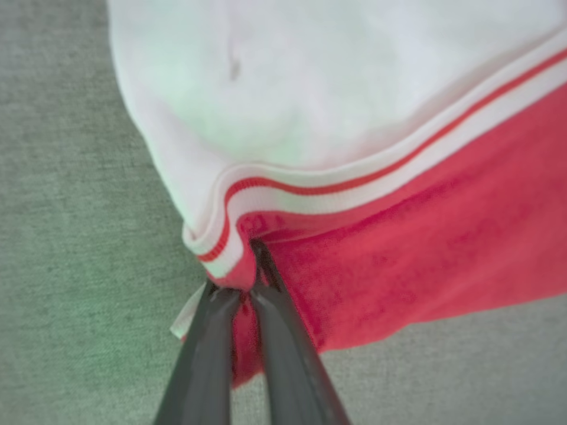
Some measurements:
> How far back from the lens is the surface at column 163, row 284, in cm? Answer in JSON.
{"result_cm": 8.6}
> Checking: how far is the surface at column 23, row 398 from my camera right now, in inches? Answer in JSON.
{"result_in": 3.6}
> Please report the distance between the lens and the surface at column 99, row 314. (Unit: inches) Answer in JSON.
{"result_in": 3.3}
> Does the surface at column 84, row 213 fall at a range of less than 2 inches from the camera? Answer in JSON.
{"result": false}
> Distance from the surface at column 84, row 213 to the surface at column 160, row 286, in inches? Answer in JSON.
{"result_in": 1.2}
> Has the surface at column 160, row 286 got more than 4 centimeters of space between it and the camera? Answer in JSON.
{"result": true}
